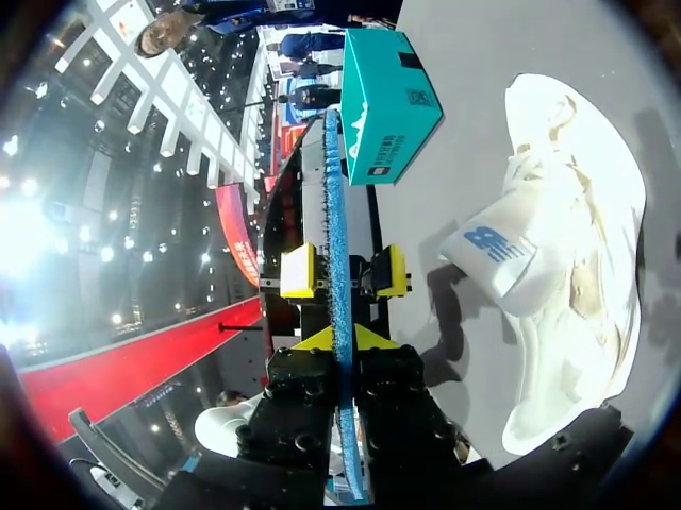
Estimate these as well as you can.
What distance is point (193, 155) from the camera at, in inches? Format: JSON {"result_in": 182.2}
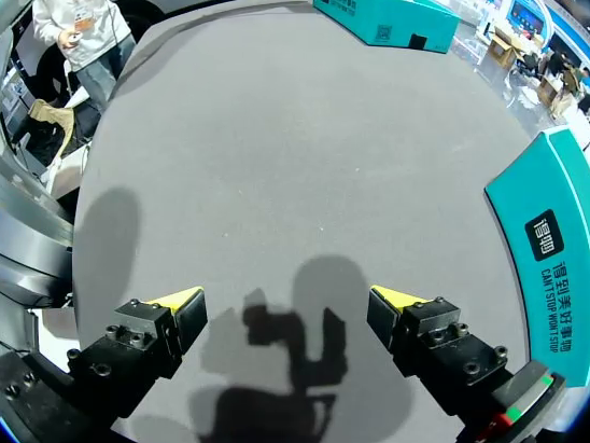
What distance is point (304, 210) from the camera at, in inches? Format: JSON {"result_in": 9.5}
